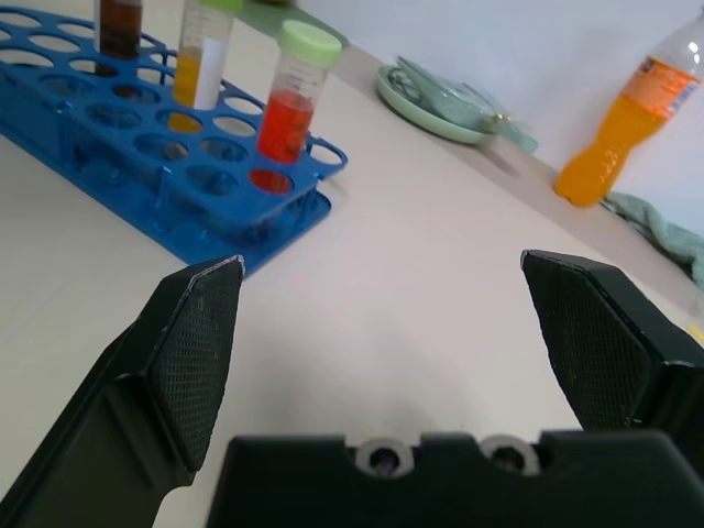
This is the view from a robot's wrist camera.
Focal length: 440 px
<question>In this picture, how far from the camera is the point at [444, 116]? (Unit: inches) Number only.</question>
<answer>21.0</answer>
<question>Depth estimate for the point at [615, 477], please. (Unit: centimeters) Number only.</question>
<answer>4.4</answer>
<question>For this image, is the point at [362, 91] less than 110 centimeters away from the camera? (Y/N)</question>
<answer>Y</answer>
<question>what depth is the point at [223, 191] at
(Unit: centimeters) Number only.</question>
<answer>23.9</answer>
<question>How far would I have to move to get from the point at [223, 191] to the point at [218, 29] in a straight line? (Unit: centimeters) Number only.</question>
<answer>9.7</answer>
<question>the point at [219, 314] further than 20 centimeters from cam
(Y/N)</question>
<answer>N</answer>
